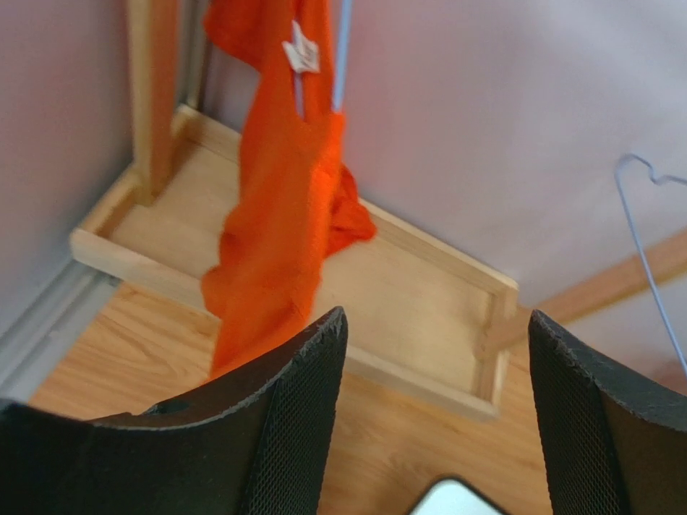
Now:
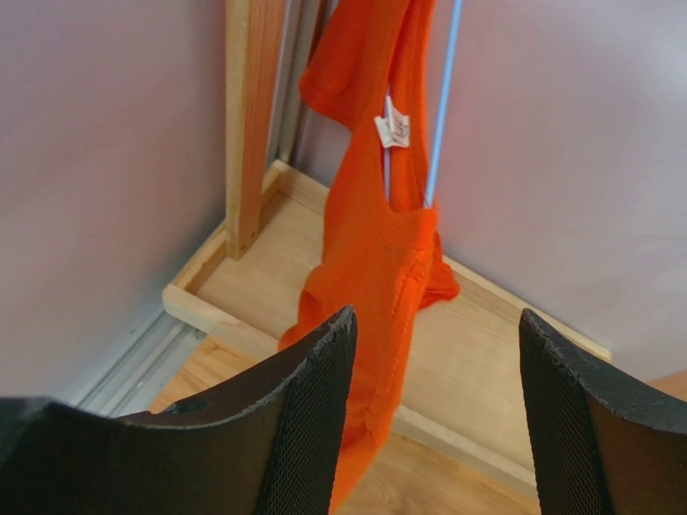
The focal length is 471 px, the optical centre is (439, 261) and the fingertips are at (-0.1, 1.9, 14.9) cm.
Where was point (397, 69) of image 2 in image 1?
out of view
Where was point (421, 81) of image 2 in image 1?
[326, 6]
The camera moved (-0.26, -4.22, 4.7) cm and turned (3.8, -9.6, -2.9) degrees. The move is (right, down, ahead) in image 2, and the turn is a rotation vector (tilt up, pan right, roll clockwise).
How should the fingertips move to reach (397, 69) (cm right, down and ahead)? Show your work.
In image 1: out of view, so can't triangulate
Depth ≈ 29.3 cm
Right of the camera = (x − centre x) × depth ÷ focal length = (397 − 439) × 29.3 ÷ 471 = -2.6 cm
Down from the camera = (y − centre y) × depth ÷ focal length = (69 − 261) × 29.3 ÷ 471 = -11.9 cm
Offset = (right, down, depth) − fingertips = (-2.6, -11.9, 29.3) − (-0.1, 1.9, 14.9) = (-2.5, -13.8, 14.4) cm
Between the fingers? no
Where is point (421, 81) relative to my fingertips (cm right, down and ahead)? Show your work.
In image 1: (326, 6)
Lens distortion: small
With the camera's turn undone = (326, 6) rotated by (-3.8, 9.6, 2.9) degrees = (421, 47)
Disparity in y = 47 − 81 = -34 px
Pixels from centre = 47 − 261 = -214 px
Depth = (focal length × move down − pixels from centre × move ahead) ÷ disparity = (471 × (-4.22) − (-214) × 4.7) ÷ (-34) = (-1987.62 − (-1005.8)) ÷ (-34) = -981.82 ÷ (-34) = 28.9 cm
Right of the camera = (x − centre x) × depth ÷ focal length = (421 − 439) × 28.9 ÷ 471 = -1.1 cm
Down from the camera = (y − centre y) × depth ÷ focal length = (81 − 261) × 28.9 ÷ 471 = -11.0 cm
Offset = (right, down, depth) − fingertips = (-1.1, -11.0, 28.9) − (-0.1, 1.9, 14.9) = (-1.0, -12.9, 14.0) cm
Between the fingers? no
